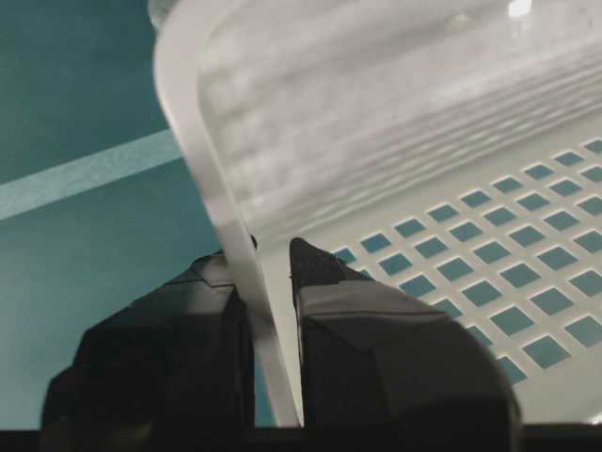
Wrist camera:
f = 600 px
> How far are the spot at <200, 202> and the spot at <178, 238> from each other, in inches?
The distance is about 0.7 inches.
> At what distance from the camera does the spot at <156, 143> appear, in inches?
It's roughly 8.8 inches from the lens.
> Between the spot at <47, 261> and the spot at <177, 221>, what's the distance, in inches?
2.0 inches or so.
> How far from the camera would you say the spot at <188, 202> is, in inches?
9.5 inches or so.
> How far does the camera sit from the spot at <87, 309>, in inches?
I'd estimate 9.7 inches.
